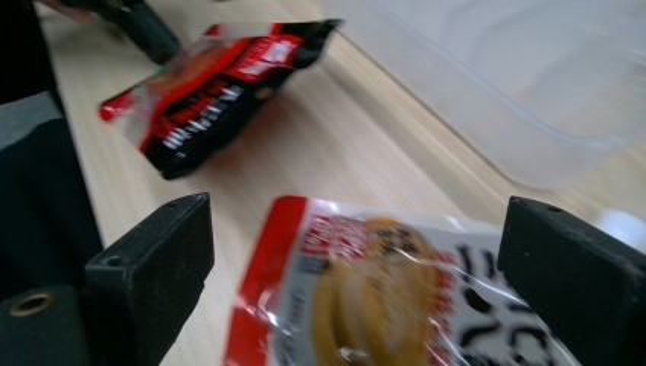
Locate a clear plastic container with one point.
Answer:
[494, 115]

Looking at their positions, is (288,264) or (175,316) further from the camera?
(288,264)

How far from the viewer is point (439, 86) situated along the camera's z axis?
17.0cm

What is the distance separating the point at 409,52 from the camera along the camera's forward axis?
6.94 inches

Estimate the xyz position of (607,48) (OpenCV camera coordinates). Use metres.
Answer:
(0.180, -0.085, 0.208)

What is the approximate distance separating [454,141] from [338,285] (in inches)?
4.26

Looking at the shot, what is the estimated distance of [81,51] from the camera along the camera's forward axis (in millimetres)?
283

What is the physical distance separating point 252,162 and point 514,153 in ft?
0.46

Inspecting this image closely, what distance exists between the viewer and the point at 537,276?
0.260 feet

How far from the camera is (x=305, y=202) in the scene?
0.17m

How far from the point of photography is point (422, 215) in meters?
0.17

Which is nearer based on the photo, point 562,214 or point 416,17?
point 562,214

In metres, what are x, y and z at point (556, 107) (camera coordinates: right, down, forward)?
(0.136, -0.044, 0.191)

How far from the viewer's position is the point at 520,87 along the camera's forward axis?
0.662 feet

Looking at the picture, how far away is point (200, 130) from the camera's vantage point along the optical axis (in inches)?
6.07

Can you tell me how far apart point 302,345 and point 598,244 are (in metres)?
0.10

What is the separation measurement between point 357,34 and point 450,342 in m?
0.18
